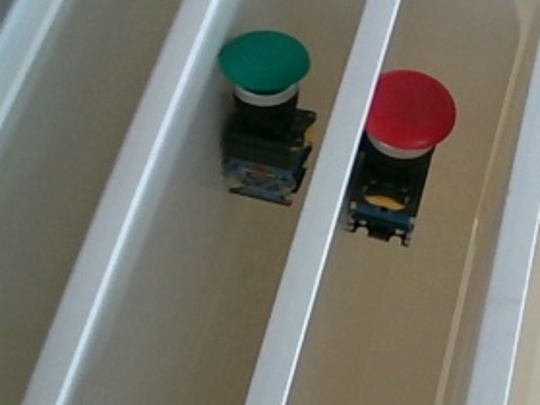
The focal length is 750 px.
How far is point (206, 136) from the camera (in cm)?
32.7
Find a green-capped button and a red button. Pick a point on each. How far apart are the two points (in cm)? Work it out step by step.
Green-capped button: pixel (262, 62), depth: about 32.0 cm
Red button: pixel (411, 117), depth: about 29.5 cm
Offset in the image plane: about 6.6 cm
Depth offset = 32.0 - 29.5 = 2.5 cm
Total distance = sqrt(offset in the image plane^2 + depth offset^2) = sqrt(6.6^2 + 2.5^2) = 7.1 cm
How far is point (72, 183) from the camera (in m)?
0.358
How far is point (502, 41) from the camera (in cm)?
37.8
